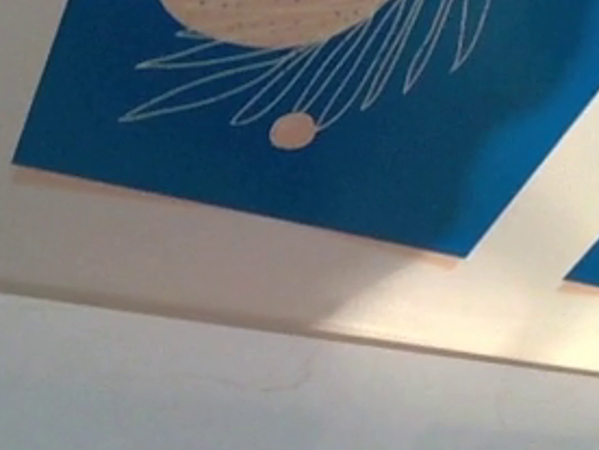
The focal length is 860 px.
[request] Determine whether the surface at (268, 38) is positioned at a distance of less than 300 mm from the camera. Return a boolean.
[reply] false
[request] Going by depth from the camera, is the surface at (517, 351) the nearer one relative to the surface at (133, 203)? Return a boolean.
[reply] false
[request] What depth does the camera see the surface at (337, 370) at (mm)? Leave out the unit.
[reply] 799
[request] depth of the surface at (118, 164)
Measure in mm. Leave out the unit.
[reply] 634
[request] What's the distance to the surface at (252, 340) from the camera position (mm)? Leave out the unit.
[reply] 778
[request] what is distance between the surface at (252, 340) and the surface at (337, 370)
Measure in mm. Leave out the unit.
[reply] 86
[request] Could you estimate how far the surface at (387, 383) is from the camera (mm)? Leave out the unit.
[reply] 818
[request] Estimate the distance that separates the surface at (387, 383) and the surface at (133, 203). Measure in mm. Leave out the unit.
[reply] 312
